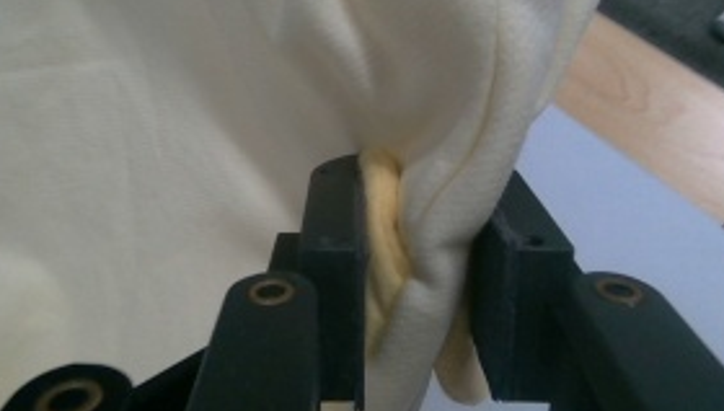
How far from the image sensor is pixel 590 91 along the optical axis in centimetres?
31.7

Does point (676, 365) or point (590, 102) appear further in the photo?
point (590, 102)

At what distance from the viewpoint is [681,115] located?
0.310 meters

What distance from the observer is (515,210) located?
0.086m

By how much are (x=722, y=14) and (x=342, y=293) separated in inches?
52.85

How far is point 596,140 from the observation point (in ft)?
0.902

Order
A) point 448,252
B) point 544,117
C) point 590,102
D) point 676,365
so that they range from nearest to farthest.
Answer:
point 676,365 < point 448,252 < point 544,117 < point 590,102

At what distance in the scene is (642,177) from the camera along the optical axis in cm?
26.7

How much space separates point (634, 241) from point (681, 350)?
211 millimetres

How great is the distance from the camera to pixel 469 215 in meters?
0.085

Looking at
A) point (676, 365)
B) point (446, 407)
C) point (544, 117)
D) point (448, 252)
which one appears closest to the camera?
point (676, 365)

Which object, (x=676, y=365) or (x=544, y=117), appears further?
(x=544, y=117)

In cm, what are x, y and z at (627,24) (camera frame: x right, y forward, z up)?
(55.2, 114.7, 37.8)

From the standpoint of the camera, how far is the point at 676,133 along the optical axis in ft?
0.999

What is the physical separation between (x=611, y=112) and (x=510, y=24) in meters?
0.264

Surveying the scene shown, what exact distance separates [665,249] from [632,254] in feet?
0.052

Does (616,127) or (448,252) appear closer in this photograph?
(448,252)

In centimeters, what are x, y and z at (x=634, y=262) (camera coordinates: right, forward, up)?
(11.9, 24.8, -2.5)

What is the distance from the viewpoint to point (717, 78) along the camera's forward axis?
3.571 feet

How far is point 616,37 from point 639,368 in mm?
327

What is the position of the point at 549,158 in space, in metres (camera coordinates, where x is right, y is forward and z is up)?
(0.090, 0.271, 0.023)

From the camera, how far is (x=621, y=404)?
0.057 meters

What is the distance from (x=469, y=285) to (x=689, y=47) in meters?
1.260
